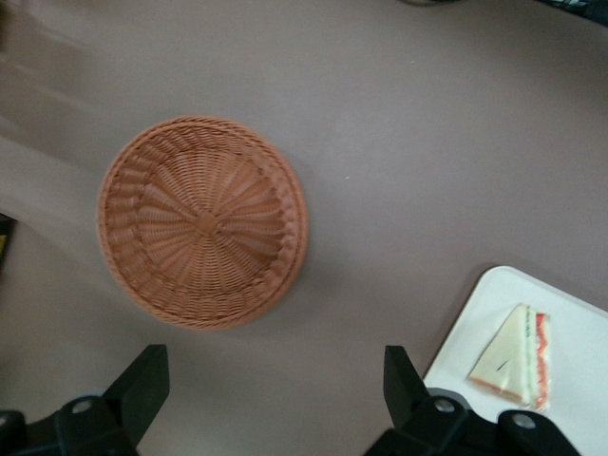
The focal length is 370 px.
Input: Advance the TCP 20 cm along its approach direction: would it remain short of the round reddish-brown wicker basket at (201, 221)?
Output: yes
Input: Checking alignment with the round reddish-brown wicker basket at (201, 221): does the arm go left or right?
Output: Left, as far as I can tell.
